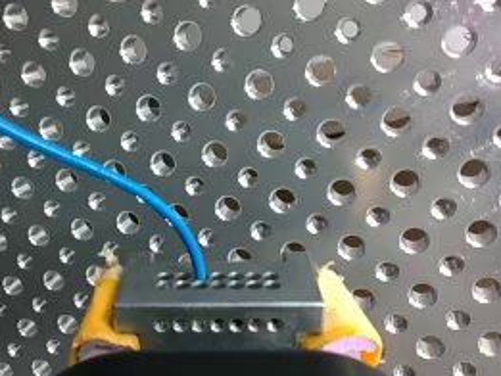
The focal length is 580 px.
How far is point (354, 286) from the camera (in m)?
0.203
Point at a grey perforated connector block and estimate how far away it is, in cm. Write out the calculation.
Location: (248, 309)
Edges: (115, 310), (322, 300)
Apparent size = √((322 - 115)² + (310 - 300)²) = 207 px
Real size ≈ 4.1 cm
Depth = focal length × real size / apparent size = 580 × 4.1 / 207 = 11.5 cm
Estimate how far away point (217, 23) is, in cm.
18.6
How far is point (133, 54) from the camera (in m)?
0.197
